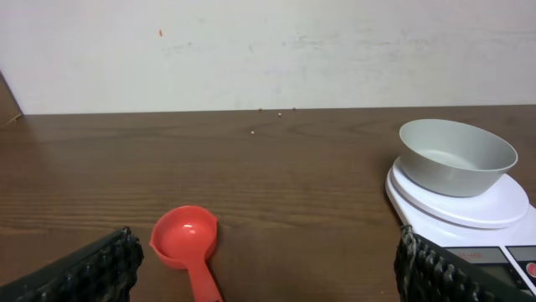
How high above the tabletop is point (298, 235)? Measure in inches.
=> approximately 0.0 inches
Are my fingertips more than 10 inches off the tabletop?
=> no
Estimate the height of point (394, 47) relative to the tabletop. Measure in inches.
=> approximately 5.0 inches
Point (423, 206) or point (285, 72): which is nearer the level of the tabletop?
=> point (423, 206)
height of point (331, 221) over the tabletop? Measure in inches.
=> approximately 0.0 inches
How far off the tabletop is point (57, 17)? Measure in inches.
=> approximately 7.7 inches
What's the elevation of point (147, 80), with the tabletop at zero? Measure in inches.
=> approximately 2.8 inches
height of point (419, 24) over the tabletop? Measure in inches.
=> approximately 6.7 inches
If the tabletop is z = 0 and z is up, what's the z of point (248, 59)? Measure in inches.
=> approximately 4.3 inches
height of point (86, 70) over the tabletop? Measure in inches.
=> approximately 3.8 inches
